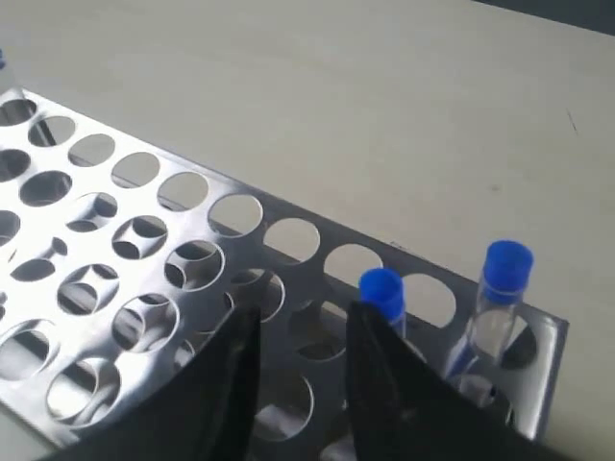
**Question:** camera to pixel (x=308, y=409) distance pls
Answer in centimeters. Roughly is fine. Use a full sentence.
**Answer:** Pixel (x=308, y=409) is at a depth of 14 centimeters.

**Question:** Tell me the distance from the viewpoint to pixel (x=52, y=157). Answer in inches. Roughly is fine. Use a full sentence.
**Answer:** The range from the camera to pixel (x=52, y=157) is 8 inches.

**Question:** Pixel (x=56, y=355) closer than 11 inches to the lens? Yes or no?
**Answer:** Yes

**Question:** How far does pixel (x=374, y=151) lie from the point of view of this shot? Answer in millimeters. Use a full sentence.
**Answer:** The z-distance from the camera to pixel (x=374, y=151) is 332 millimeters.

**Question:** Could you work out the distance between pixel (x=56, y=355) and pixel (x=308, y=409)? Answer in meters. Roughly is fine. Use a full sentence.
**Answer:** Measured point to point, pixel (x=56, y=355) and pixel (x=308, y=409) are 0.08 meters apart.

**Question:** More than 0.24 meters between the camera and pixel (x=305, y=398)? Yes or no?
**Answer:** No

